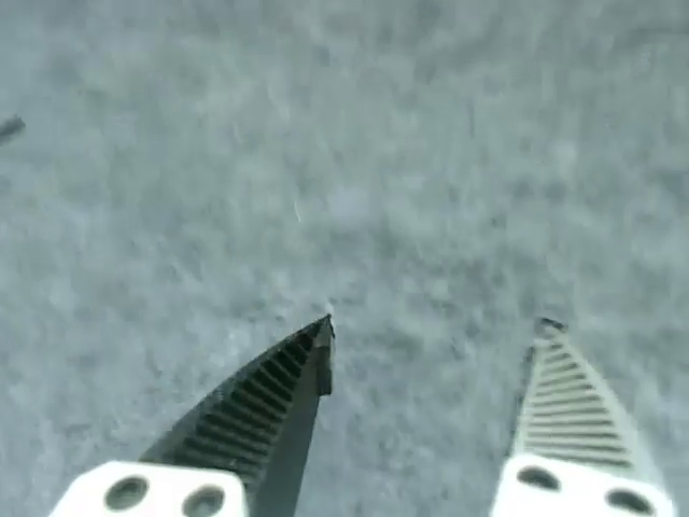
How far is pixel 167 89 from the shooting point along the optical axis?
18.4cm

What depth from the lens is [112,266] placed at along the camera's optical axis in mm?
168

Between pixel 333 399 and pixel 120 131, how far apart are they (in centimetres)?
12.7

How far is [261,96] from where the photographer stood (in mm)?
175

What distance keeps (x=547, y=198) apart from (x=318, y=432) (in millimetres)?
97

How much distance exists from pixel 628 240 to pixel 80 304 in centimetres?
17.4

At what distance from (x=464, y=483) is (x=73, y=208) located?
15.9 centimetres

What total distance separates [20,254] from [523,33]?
0.629 feet

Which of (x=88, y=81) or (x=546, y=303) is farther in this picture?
(x=88, y=81)

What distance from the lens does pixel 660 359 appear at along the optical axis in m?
0.13

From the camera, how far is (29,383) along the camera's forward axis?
163 mm

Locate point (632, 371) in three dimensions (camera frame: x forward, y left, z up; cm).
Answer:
(13.0, -7.7, -3.0)

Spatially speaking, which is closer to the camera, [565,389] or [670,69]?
[565,389]

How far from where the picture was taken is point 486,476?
130 mm

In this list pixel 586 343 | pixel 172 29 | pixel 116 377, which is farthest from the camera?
pixel 172 29

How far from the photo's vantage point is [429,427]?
136mm

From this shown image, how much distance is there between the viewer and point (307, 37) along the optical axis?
17.8 centimetres

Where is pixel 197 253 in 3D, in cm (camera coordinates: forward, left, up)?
(16.3, 4.9, 0.2)

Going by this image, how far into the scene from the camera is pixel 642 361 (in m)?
0.13

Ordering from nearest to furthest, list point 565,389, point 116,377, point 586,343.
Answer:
1. point 565,389
2. point 586,343
3. point 116,377

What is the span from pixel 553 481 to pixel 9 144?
217 mm

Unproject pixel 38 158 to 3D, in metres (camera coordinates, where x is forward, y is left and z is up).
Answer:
(0.187, 0.117, 0.038)

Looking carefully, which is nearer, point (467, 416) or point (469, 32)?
point (467, 416)
